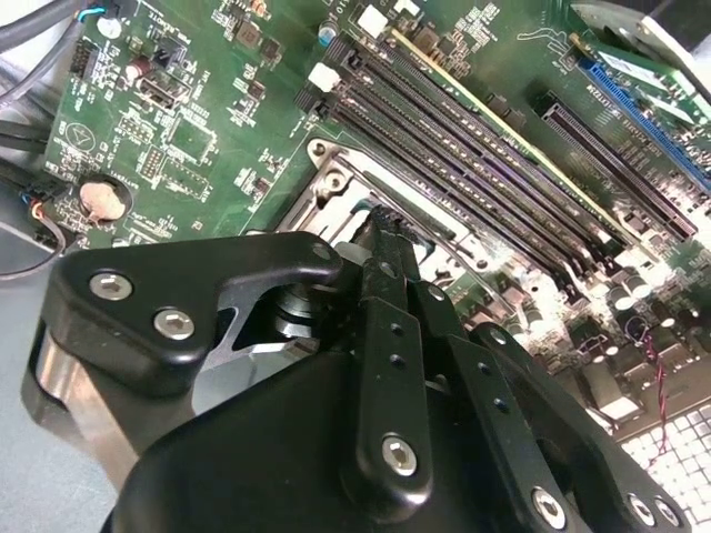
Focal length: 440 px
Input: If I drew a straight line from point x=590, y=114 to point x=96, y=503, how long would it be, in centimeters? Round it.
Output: 24
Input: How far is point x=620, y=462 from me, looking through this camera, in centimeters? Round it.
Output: 9
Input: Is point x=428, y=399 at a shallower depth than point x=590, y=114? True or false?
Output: True
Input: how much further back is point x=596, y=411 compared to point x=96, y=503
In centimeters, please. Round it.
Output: 7
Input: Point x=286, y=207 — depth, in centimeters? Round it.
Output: 20
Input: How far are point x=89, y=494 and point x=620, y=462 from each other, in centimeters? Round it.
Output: 17
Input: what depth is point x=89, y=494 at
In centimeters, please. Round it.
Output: 16
